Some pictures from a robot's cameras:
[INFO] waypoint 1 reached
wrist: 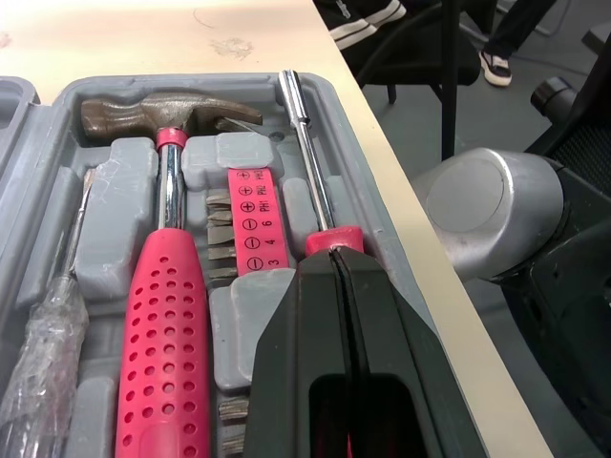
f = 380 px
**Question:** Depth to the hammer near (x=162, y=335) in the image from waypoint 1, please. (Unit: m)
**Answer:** 0.095

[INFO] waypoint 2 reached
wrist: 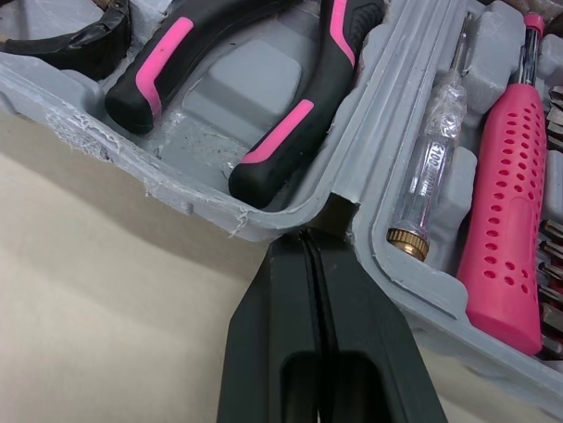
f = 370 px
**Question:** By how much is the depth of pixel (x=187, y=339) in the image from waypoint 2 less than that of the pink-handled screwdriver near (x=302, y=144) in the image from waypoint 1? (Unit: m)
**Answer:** 0.066

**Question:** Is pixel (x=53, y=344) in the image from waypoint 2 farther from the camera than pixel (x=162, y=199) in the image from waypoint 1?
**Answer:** No

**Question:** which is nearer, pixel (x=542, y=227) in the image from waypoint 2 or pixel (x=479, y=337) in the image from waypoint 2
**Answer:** pixel (x=479, y=337) in the image from waypoint 2

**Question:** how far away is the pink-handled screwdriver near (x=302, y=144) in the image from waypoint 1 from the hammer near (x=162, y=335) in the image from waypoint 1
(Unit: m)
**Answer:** 0.090

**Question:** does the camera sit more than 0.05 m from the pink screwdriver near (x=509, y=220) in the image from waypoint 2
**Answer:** Yes

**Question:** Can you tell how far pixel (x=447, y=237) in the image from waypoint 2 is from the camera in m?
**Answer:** 0.105

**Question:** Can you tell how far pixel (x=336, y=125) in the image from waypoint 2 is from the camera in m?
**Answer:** 0.099

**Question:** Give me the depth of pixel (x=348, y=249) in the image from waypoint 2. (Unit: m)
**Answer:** 0.082

